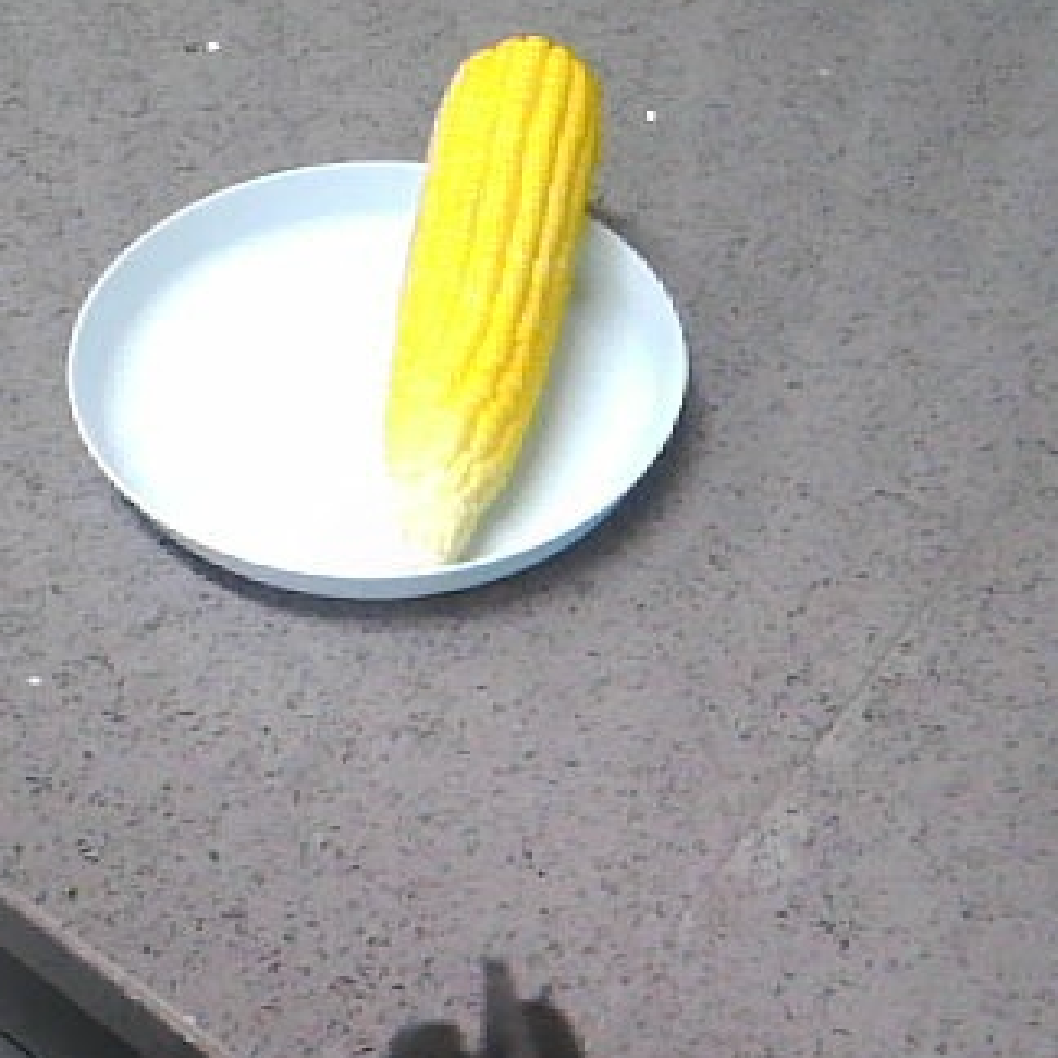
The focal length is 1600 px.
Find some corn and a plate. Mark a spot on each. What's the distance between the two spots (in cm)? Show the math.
Corn: pixel (517, 125), depth ≈ 47.9 cm
Plate: pixel (233, 331), depth ≈ 50.9 cm
Gap across the image ≈ 10.4 cm
Depth gap = 50.9 − 47.9 = 3.0 cm
Straight-line distance = √(gap across the image² + depth gap²) = √(10.4² + 3.0²) = 10.8 cm
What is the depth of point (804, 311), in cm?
52.6
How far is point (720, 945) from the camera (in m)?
0.39
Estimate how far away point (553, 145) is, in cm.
47.9
